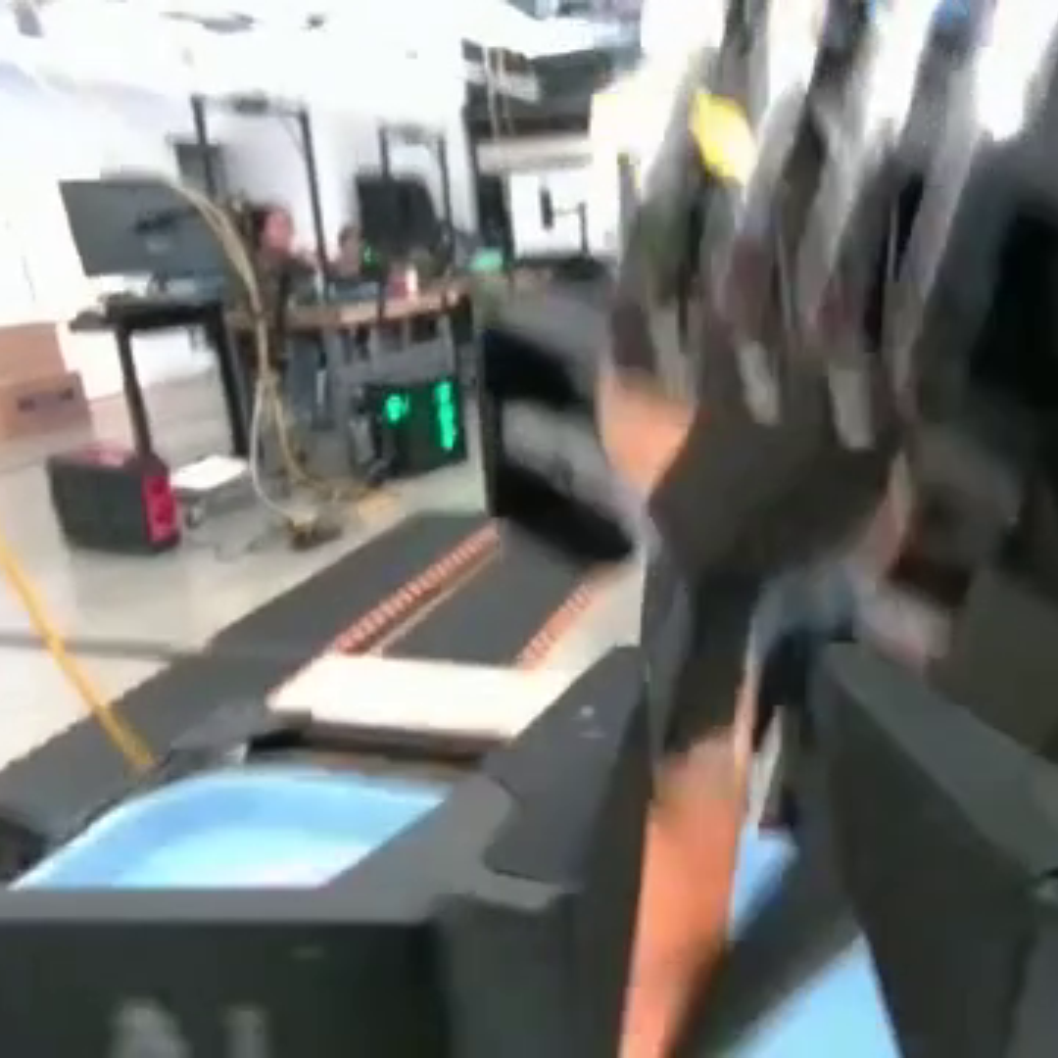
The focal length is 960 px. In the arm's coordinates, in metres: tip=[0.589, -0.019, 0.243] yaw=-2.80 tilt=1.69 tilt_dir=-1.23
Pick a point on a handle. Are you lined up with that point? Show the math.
Handle: pixel (689, 853)
Spot straight below the gripper: (739, 817)
Gap right in the picture ≈ -0.006 m
Gap up in the picture ≈ -0.002 m
Picture right, in the arm's axes = (cos(yaw), sin(yaw)) = (cos(-2.80), sin(-2.80)) = (-0.942, -0.335)
Picture up, in the arm's axes = (-sin(yaw), cos(yaw)) = (0.335, -0.942)
Move = gap right × picture right + gap up × picture up = -0.006 × (-0.942, -0.335) + (-0.002) × (0.335, -0.942) = (0.005, 0.004) m
Goal = tip + move = (0.589, -0.019) + (0.005, 0.004) = (0.594, -0.015) m
Length of the move = √(0.005² + 0.004²) = 0.006 m
Lined up (within 0.02 m)? 0.006 < 0.02, so yes
